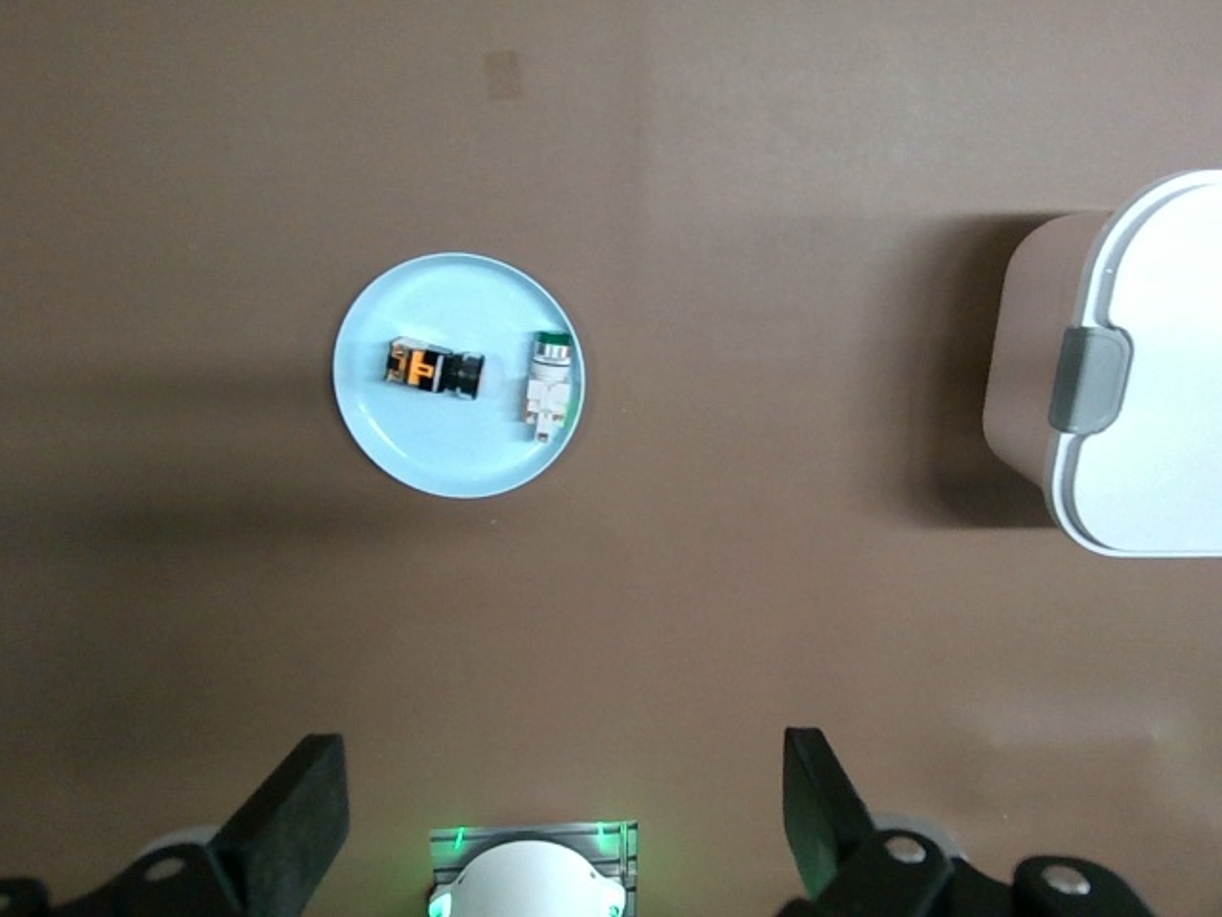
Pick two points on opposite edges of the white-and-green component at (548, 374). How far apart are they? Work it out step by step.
Actual span ≈ 8.2 cm
Opposite edges: (541, 442), (554, 332)
Span in the image = √((554 - 541)² + (442 - 332)²) = 111 px
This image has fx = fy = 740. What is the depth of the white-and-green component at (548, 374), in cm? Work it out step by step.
Distance = focal length · actual span / span in the image = 740 · 8.2 / 111 = 54.7 cm
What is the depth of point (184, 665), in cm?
62.5
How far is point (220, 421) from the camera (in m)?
0.57
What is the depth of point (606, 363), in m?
0.57
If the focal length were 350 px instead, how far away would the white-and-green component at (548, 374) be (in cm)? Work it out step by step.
Distance = focal length · actual span / span in the image = 350 · 8.2 / 111 = 25.9 cm
